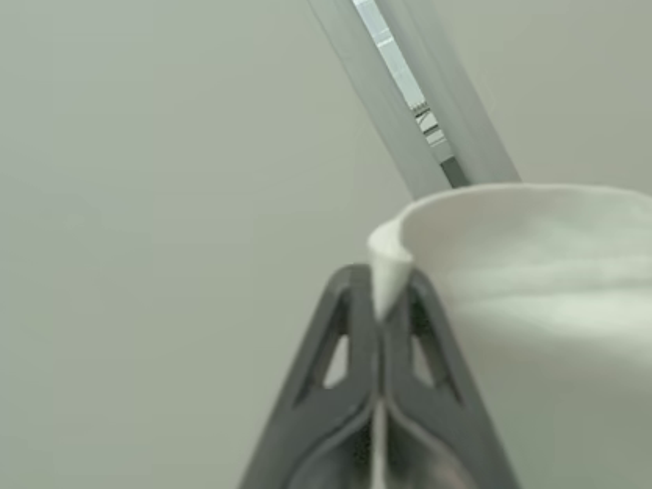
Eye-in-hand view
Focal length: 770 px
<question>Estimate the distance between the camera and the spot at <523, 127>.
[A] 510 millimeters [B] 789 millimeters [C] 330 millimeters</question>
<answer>A</answer>
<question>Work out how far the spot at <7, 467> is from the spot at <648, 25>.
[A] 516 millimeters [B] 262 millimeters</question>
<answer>A</answer>
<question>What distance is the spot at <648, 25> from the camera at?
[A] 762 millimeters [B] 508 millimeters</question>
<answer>B</answer>
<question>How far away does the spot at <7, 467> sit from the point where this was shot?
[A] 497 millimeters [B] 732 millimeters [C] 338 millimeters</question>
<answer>A</answer>
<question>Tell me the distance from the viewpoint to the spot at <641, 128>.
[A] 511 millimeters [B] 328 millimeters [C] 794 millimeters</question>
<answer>A</answer>
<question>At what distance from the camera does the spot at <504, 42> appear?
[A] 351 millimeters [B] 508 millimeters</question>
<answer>B</answer>
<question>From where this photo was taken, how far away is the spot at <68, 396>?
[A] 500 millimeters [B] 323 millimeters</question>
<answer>A</answer>
